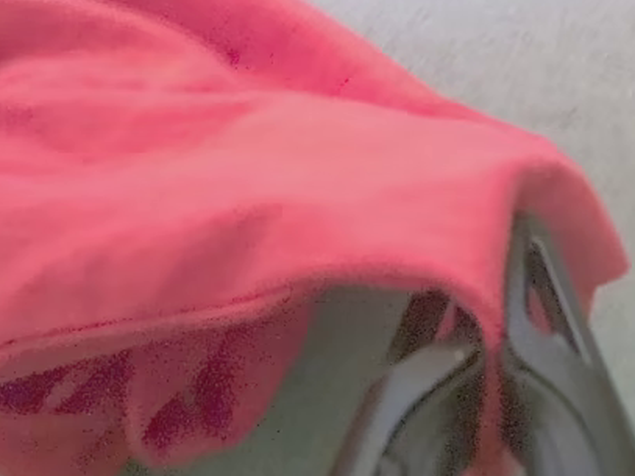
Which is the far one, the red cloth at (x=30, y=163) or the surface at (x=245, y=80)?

The surface at (x=245, y=80)

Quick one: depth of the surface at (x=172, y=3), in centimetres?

19.2 centimetres

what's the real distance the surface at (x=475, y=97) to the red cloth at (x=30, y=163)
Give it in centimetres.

13.5 centimetres

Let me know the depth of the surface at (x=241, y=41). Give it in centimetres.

18.4 centimetres

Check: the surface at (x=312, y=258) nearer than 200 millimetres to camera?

Yes

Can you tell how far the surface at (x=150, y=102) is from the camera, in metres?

0.155 metres

